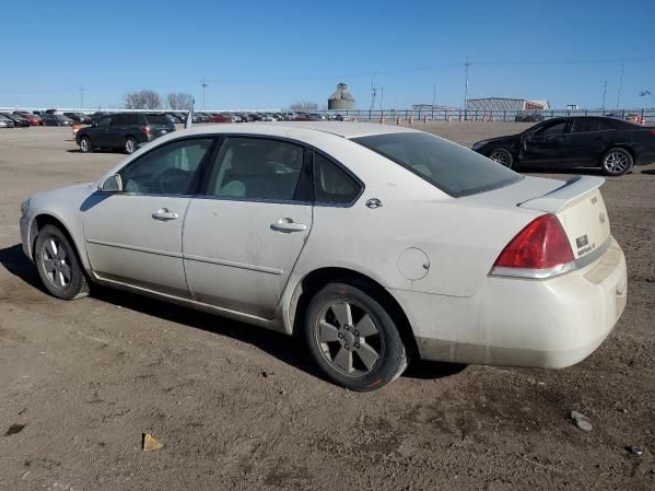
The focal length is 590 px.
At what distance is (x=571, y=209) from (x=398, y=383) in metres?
1.42

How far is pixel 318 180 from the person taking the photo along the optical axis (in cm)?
351

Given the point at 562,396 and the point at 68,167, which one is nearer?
the point at 562,396

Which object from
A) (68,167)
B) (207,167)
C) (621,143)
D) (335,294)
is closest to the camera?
(335,294)

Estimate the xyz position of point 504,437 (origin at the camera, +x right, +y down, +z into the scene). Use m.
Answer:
(0.90, 0.98, 2.99)

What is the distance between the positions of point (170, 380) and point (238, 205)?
1179 mm

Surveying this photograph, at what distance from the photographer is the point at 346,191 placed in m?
3.38

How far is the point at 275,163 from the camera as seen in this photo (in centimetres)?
377

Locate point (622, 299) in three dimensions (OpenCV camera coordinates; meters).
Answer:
(1.67, 0.30, 3.32)

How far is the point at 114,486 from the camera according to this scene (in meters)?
2.65

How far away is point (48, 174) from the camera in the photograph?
15.0 m

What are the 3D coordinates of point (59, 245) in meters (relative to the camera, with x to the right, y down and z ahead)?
(-2.30, 0.00, 5.03)

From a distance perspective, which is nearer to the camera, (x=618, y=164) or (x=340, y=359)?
(x=340, y=359)

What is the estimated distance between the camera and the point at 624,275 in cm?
342

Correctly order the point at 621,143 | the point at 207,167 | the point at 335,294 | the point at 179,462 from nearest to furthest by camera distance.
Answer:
the point at 179,462 < the point at 335,294 < the point at 207,167 < the point at 621,143

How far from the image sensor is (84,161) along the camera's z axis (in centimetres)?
1917

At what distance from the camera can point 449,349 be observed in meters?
3.08

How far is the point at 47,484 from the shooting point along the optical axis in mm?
2664

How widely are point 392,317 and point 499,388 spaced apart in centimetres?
87

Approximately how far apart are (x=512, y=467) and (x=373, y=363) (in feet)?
3.02

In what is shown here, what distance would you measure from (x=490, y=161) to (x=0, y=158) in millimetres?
20384

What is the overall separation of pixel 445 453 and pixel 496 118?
2446 inches

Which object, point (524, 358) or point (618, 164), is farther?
point (618, 164)
